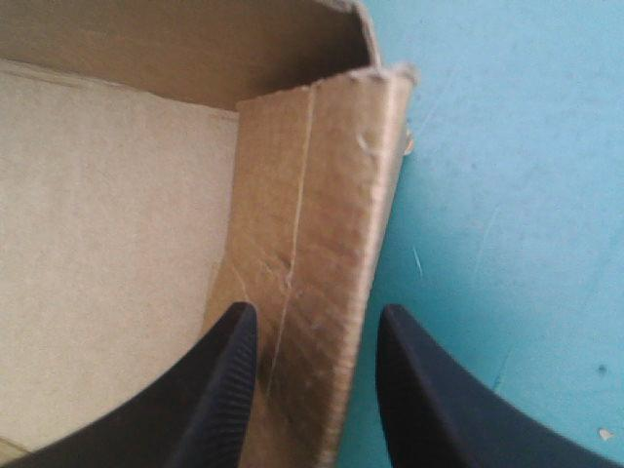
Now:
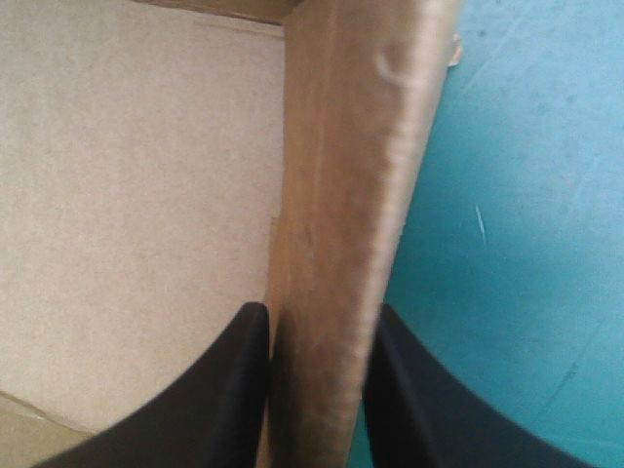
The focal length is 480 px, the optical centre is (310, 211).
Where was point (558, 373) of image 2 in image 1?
[485, 382]
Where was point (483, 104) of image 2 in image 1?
[411, 172]
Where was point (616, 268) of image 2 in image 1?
[518, 291]
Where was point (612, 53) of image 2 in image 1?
[496, 135]
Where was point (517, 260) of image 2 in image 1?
[445, 289]
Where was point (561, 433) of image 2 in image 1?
hidden
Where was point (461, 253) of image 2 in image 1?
[403, 286]
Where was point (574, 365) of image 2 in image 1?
[497, 374]
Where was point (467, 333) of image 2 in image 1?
hidden
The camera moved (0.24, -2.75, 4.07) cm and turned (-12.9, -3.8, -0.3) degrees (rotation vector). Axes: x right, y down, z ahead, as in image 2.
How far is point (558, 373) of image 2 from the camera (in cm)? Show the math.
In image 1: (485, 382)
Lens distortion: small
With the camera's turn undone = (485, 382) rotated by (12.9, 3.8, 0.3) degrees = (511, 271)
Disparity in y = 271 - 373 = -102 px
Pixels from centre = 271 - 211 = 60 px
Depth = (focal length × move down - pixels from centre × move ahead) / disparity = (480 × (-2.75) - 60 × 4.07) / (-102) = (-1320 - 244.2) / (-102) = -1564.2 / (-102) = 15.3 cm
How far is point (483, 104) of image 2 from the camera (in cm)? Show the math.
In image 1: (411, 172)
Lens distortion: small
With the camera's turn undone = (411, 172) rotated by (12.9, 3.8, 0.3) degrees = (451, 58)
Disparity in y = 58 - 104 = -46 px
Pixels from centre = 58 - 211 = -153 px
Depth = (focal length × move down - pixels from centre × move ahead) / disparity = (480 × (-2.75) - (-153) × 4.07) / (-46) = (-1320 - (-622.71)) / (-46) = -697.29 / (-46) = 15.2 cm
